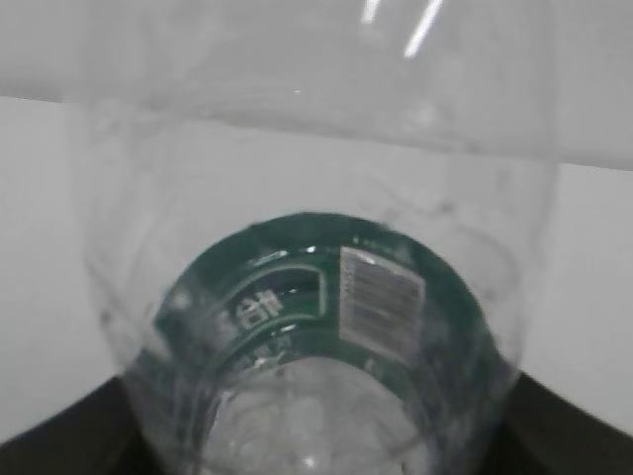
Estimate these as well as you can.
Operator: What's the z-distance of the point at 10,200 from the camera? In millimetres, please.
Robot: 268 mm.
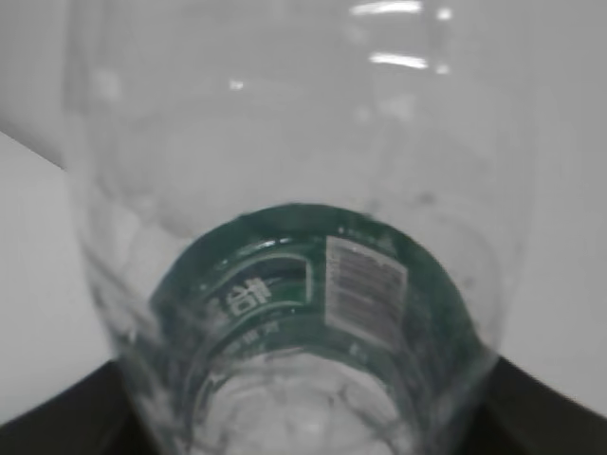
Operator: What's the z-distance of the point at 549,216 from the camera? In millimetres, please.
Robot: 376 mm.
